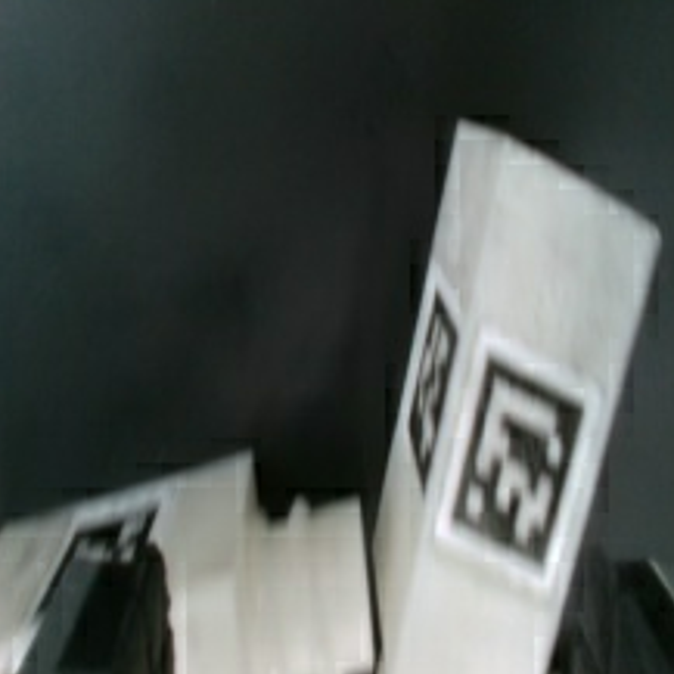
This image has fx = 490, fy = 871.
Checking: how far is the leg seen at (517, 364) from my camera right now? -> 3.6in
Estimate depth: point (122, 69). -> 4.2in
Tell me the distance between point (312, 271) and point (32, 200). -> 2.5in
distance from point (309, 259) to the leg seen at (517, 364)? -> 1.9in
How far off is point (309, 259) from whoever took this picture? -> 4.5in
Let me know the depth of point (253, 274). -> 4.5in
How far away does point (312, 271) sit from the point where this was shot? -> 4.6in
